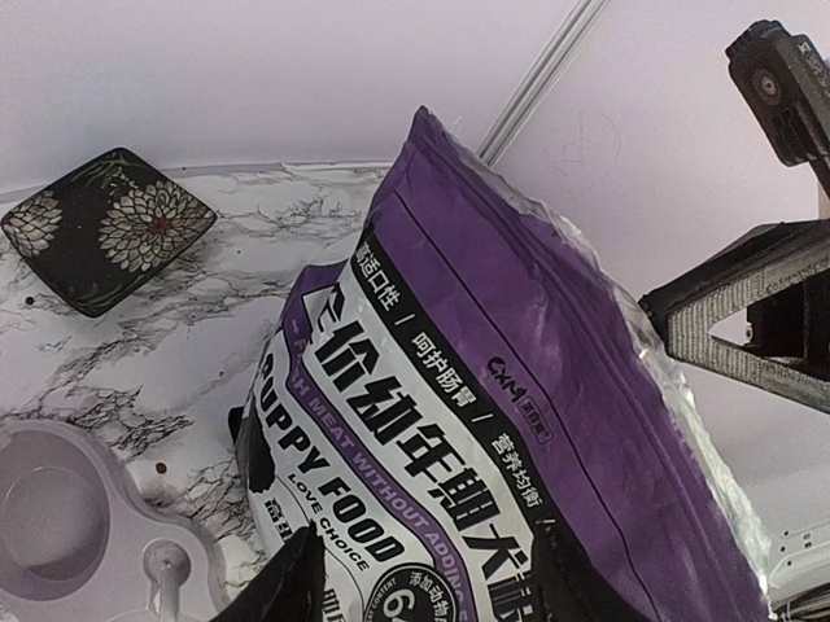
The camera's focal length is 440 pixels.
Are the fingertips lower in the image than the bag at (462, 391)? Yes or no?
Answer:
yes
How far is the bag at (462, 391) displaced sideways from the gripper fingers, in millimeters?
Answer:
right: 15 millimeters
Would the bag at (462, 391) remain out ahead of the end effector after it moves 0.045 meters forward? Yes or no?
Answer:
yes
